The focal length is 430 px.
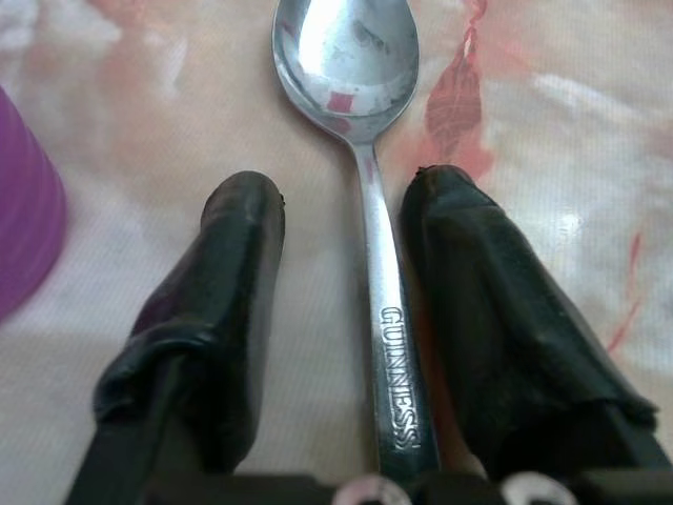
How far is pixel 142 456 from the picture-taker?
2.77 inches

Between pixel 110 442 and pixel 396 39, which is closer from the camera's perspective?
pixel 110 442

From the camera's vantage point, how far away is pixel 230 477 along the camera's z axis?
0.219ft

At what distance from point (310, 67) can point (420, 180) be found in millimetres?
46

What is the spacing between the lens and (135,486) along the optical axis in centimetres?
6.6

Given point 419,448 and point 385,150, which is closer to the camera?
point 419,448

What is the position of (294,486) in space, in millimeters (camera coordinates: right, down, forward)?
(-6, 36, 65)

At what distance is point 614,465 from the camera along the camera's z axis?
0.07 m

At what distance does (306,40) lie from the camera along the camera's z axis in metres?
0.11

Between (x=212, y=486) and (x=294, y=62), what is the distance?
9.7 cm

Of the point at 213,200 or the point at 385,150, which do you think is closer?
the point at 213,200

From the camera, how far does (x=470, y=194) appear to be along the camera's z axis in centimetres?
8.1

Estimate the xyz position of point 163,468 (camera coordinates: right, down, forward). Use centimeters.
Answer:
(-2.8, 3.6, 7.0)

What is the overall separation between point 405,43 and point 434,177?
47 mm

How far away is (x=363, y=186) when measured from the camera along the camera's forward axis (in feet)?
0.33

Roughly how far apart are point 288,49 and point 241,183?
0.05 meters

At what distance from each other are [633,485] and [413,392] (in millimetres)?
34

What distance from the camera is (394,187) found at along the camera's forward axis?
0.11 m

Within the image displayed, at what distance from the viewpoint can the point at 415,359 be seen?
80 mm

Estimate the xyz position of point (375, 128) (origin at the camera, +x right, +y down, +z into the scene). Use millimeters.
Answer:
(12, -32, 116)
